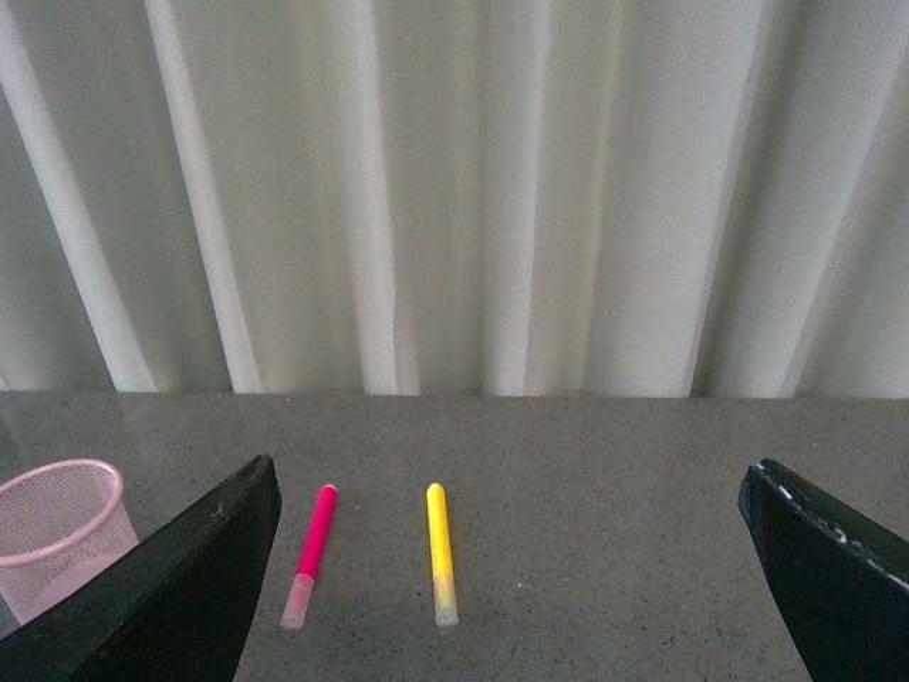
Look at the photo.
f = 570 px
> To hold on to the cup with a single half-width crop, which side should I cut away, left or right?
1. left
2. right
2.
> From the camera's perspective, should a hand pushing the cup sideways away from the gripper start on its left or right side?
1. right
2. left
1.
